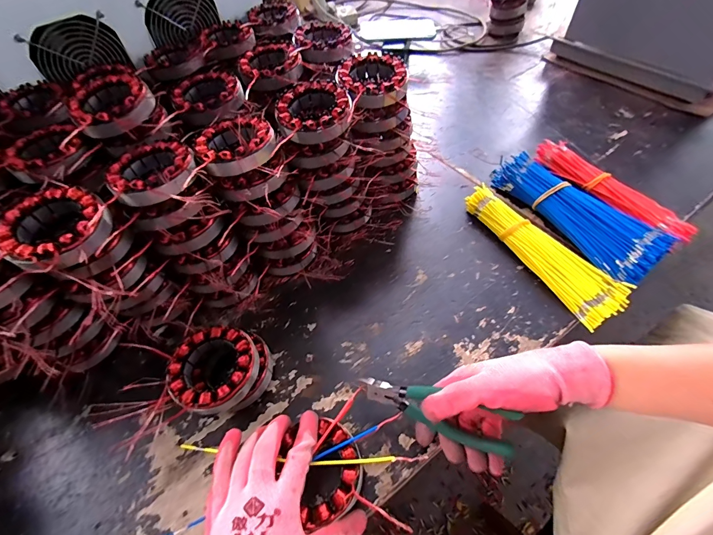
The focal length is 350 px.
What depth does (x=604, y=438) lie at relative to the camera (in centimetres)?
40.7

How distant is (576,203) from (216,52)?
57.1 centimetres

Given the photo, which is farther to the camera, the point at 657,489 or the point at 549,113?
the point at 549,113

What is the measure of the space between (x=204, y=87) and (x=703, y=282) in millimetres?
1399

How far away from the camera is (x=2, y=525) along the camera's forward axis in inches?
13.07

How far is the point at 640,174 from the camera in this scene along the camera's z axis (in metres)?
0.563

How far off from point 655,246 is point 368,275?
0.358m

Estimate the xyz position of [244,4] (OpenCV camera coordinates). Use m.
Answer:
(-0.189, -0.446, 0.588)

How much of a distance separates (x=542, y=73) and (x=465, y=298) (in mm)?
631

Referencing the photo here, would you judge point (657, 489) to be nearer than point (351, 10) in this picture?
Yes

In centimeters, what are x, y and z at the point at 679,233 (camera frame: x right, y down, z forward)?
(42.7, -4.4, 45.8)

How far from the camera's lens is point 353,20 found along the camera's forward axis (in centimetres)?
97.1

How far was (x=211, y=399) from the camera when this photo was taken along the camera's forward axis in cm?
33.5

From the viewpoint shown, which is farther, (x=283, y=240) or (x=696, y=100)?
(x=696, y=100)

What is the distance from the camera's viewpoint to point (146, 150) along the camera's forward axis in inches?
14.90

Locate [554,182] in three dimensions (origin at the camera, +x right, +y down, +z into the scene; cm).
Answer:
(29.1, -12.5, 51.0)

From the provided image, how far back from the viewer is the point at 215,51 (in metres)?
0.525

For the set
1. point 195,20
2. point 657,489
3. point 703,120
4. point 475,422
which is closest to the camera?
point 475,422

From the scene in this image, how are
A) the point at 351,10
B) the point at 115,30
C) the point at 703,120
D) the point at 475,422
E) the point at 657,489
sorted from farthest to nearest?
1. the point at 351,10
2. the point at 703,120
3. the point at 115,30
4. the point at 657,489
5. the point at 475,422

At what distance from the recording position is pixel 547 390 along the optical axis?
0.273 metres

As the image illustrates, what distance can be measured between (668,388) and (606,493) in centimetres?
21.3

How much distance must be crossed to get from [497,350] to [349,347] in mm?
171

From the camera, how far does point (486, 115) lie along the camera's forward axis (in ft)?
2.245
